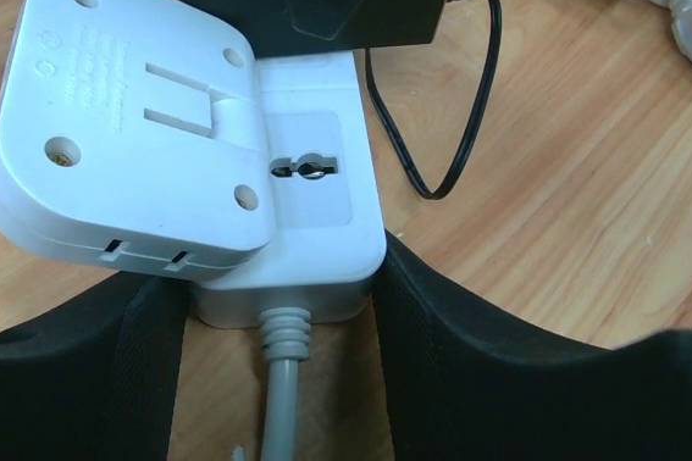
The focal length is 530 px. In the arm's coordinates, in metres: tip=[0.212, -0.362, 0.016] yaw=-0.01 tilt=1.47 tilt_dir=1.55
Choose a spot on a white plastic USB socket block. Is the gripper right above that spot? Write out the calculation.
White plastic USB socket block: at (177, 167)
Spot straight below the gripper: (286, 239)
Offset right in the picture ≈ -0.023 m
Offset up in the picture ≈ -0.011 m, after correcting for the viewing angle (in raw pixels, the point is above the landing spot)
Picture right, in the arm's axes = (cos(yaw), sin(yaw)) = (cos(-0.01), sin(-0.01)) = (1.000, -0.010)
Picture up, in the arm's axes = (-sin(yaw), cos(yaw)) = (0.010, 1.000)
Move = offset right × picture right + offset up × picture up = -0.023 × (1.000, -0.010) + (-0.011) × (0.010, 1.000) = (-0.023, -0.011) m
Target = tip + move = (0.212, -0.362) + (-0.023, -0.011) = (0.189, -0.373) m
Length of the move = √((-0.023)² + (-0.011)²) = 0.025 m
Lined up (within 0.02 m)? 0.025 ≥ 0.02, so no
